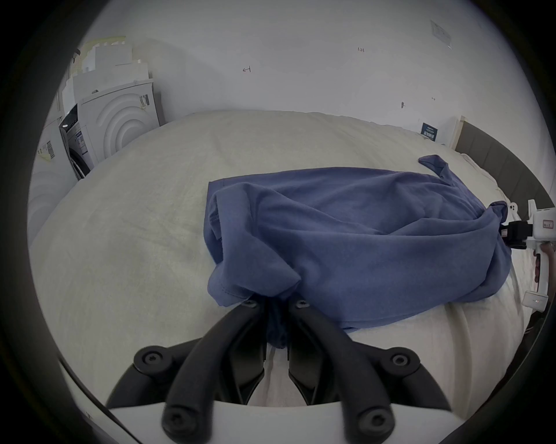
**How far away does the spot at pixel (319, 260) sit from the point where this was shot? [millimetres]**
I'd say 122 millimetres.

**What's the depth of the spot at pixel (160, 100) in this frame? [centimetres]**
Close to 73.6 centimetres.

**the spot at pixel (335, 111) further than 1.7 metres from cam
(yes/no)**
no

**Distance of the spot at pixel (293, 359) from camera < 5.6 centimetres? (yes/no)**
no

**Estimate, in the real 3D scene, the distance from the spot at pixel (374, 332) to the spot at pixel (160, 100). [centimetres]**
They're about 145.7 centimetres apart.

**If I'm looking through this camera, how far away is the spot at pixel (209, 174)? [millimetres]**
The spot at pixel (209, 174) sits about 213 millimetres away.

